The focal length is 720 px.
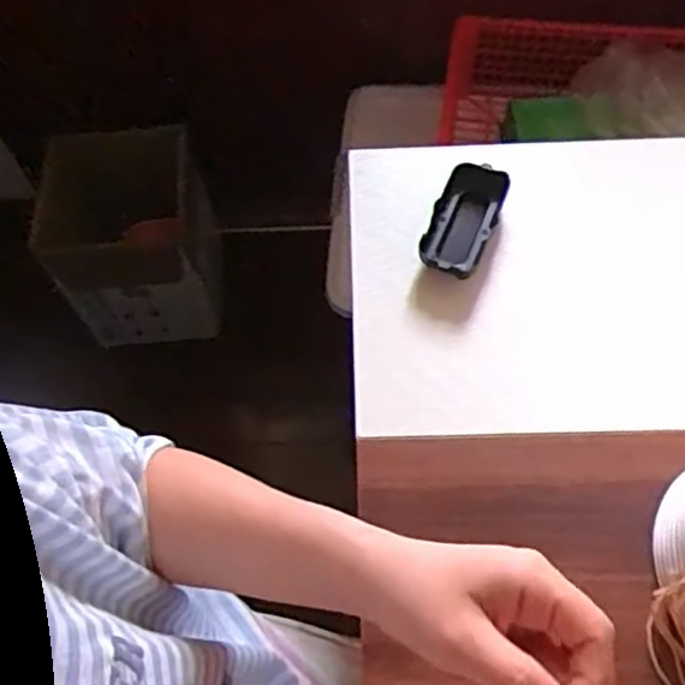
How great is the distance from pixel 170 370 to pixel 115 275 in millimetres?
274

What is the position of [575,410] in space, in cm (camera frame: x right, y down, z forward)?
(18.5, 5.4, 57.6)

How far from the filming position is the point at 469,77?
1140mm

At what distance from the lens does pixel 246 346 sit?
1.417m

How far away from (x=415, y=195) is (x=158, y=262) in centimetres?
63.3

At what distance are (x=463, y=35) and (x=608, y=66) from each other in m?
0.225

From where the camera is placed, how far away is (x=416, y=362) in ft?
1.879

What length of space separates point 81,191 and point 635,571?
114.8 centimetres

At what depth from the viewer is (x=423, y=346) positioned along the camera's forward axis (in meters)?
0.581

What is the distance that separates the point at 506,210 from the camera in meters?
0.620

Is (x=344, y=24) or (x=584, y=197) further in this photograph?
(x=344, y=24)

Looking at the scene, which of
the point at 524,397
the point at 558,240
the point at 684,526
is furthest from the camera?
the point at 558,240

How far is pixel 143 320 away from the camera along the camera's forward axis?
1.289 m

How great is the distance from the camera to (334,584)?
344 millimetres

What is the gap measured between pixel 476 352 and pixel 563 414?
0.271ft

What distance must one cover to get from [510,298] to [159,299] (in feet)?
2.555

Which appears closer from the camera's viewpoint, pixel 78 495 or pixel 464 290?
pixel 78 495

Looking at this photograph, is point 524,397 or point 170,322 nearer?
point 524,397

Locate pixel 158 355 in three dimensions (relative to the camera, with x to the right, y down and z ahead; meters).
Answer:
(-0.351, 0.024, 1.376)

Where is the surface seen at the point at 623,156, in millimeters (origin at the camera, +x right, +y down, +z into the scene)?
(258, -171, 666)

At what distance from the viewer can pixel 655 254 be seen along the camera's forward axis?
0.660 metres

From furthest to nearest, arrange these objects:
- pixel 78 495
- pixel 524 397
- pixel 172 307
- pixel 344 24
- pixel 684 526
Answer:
1. pixel 172 307
2. pixel 344 24
3. pixel 524 397
4. pixel 684 526
5. pixel 78 495

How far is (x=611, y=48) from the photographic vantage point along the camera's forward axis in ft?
3.505
